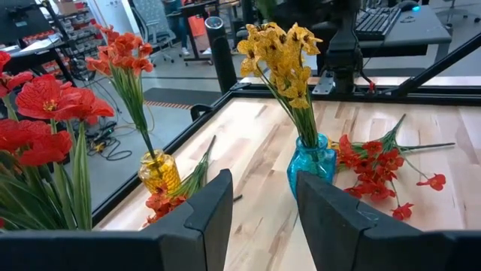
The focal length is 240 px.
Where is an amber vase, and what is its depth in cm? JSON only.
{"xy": [159, 176], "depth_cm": 46.0}
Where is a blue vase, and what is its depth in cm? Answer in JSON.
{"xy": [313, 160], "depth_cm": 36.0}
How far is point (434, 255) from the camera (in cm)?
3.8
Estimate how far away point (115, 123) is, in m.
2.991
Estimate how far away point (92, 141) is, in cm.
274.8
